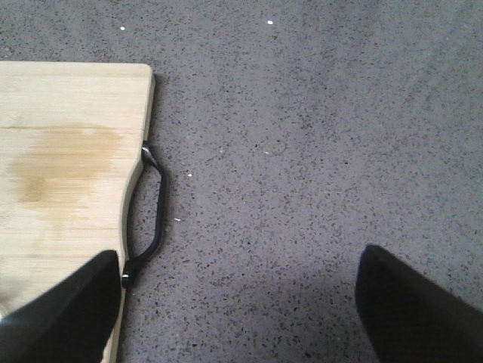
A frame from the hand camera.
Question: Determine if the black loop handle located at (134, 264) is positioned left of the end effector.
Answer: Yes

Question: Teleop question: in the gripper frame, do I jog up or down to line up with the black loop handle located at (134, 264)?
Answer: down

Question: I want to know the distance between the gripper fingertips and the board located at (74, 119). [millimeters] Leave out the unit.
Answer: 243

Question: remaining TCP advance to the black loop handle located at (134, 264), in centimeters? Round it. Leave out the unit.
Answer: 11

